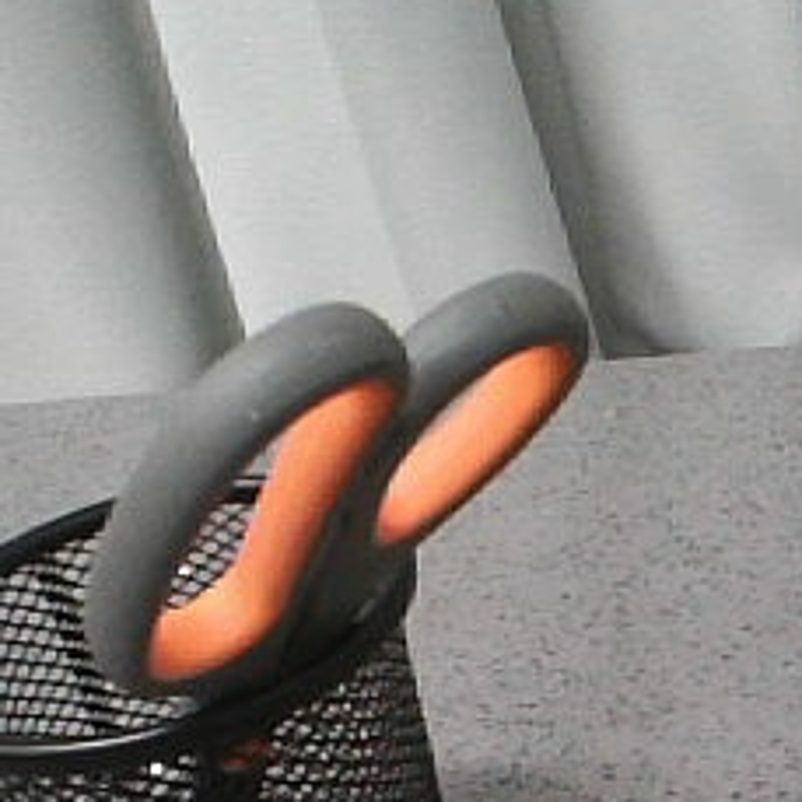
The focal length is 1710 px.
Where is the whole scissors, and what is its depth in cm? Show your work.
Location: (393, 425)
Opposite edges: (110, 678), (485, 280)
Apparent span = sqrt((485 - 110)^2 + (678 - 280)^2) = 547 px
Physical span ≈ 7.4 cm
Depth = focal length * physical span / apparent span = 1710 * 7.4 / 547 = 23.1 cm
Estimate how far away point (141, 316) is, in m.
0.644
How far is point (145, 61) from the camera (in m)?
0.614
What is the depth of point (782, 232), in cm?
61.1
